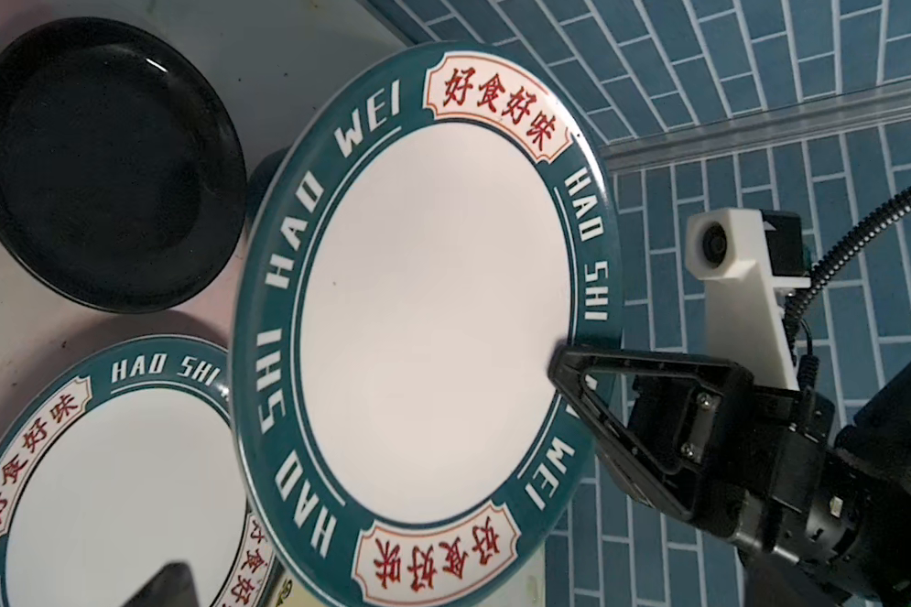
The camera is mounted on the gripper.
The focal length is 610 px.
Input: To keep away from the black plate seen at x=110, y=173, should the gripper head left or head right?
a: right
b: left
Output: a: right
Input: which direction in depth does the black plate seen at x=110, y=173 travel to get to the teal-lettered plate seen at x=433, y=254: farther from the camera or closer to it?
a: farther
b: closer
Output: b: closer
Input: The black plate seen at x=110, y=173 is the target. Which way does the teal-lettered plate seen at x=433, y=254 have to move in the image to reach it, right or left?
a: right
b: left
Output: b: left
